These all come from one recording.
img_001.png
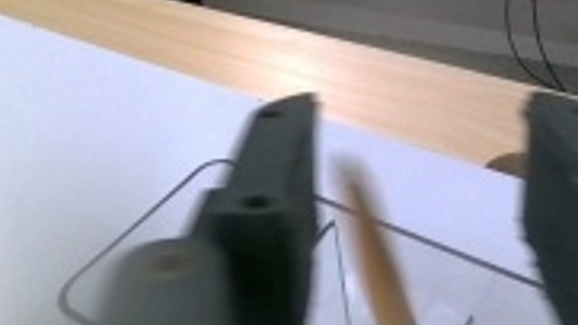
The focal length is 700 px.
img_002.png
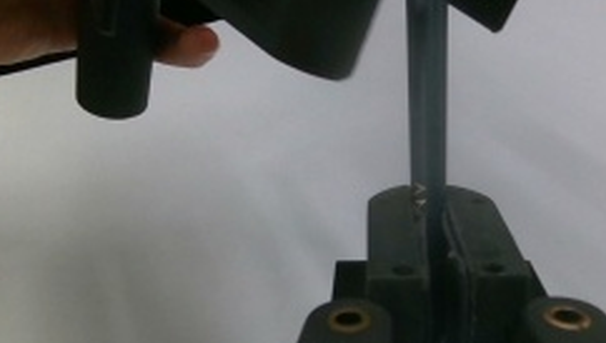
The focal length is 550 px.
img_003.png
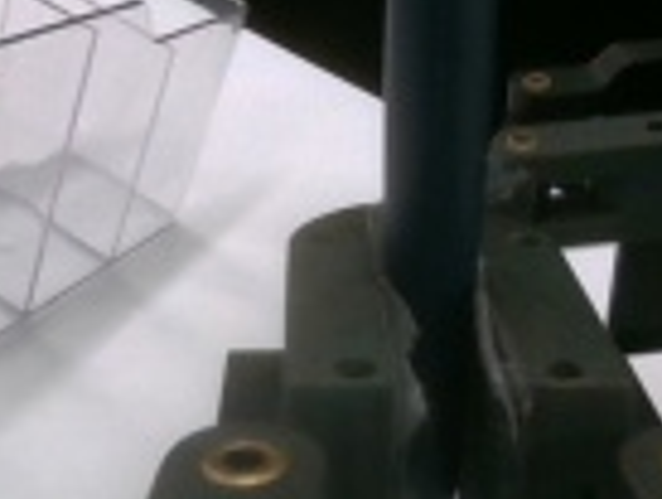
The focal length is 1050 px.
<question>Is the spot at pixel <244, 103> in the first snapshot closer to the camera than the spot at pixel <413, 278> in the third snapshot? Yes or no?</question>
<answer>no</answer>
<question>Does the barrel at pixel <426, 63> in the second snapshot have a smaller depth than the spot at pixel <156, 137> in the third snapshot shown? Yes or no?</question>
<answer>yes</answer>
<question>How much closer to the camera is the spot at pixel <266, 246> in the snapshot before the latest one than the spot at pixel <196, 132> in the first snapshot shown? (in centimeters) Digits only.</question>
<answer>11.9</answer>
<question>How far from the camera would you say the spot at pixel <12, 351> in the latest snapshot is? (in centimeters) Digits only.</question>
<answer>29.4</answer>
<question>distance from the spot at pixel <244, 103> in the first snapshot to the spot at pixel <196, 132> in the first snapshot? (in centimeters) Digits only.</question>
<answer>3.4</answer>
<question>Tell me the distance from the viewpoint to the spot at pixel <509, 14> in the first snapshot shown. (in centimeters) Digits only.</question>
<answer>158.4</answer>
